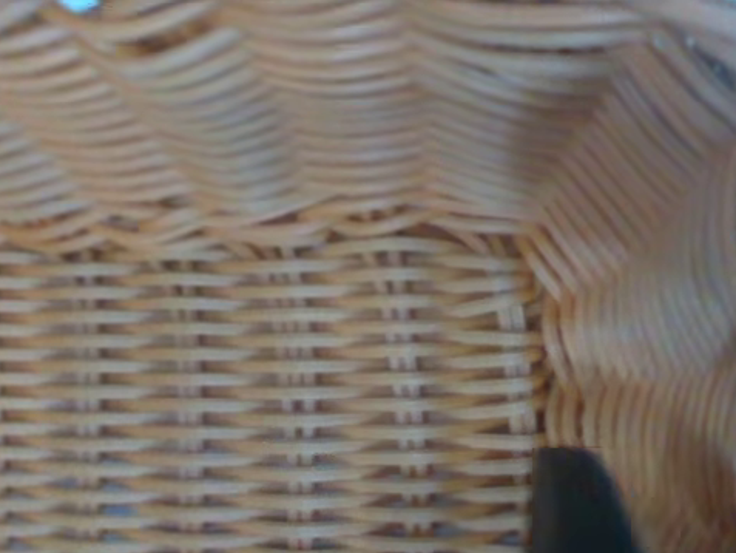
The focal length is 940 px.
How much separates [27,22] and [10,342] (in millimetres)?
92

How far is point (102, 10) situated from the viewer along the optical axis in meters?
0.126

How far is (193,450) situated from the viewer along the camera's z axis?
194mm

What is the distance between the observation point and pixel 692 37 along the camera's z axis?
0.337 feet

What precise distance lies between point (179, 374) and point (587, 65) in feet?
0.367

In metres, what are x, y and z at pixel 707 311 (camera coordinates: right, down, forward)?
(0.040, 0.004, 0.113)

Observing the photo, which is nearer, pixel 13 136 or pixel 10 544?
pixel 13 136

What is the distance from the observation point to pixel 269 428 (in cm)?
19.1

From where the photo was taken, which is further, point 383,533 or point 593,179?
point 383,533

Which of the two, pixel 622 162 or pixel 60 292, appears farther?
pixel 60 292

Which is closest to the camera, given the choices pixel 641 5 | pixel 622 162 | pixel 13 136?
pixel 641 5

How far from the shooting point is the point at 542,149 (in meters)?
0.144

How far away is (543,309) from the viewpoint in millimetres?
180

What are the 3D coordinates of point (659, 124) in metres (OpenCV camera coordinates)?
(0.035, -0.018, 0.116)

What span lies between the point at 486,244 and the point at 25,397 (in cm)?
10.4

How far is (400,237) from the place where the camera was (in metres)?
0.183

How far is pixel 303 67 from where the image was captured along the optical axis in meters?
0.135

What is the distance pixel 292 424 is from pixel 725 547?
9.7 cm

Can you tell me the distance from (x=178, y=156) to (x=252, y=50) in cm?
3.9

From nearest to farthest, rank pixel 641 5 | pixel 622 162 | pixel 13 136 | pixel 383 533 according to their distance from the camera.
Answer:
pixel 641 5, pixel 622 162, pixel 13 136, pixel 383 533

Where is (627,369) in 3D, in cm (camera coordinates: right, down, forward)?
(4.0, 1.5, 14.8)

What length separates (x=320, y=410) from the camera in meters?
0.189

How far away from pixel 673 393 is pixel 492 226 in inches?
2.27
